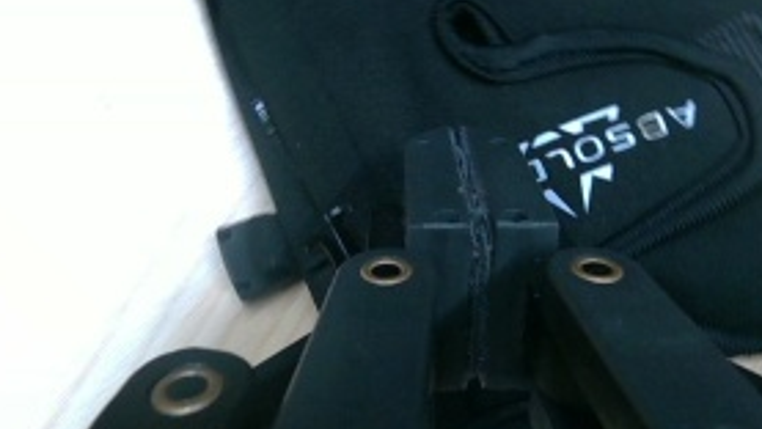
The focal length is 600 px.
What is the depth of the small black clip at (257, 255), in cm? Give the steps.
Real size ≈ 1.3 cm
Endpoints: (242, 221), (272, 289)
Size in the image = sqrt((272 - 242)^2 + (289 - 221)^2) = 74 px
Depth = focal length * real size / size in the image = 600 * 1.3 / 74 = 10.5 cm
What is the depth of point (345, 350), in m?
0.062
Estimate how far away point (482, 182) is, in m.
0.089
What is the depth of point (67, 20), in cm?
12.0
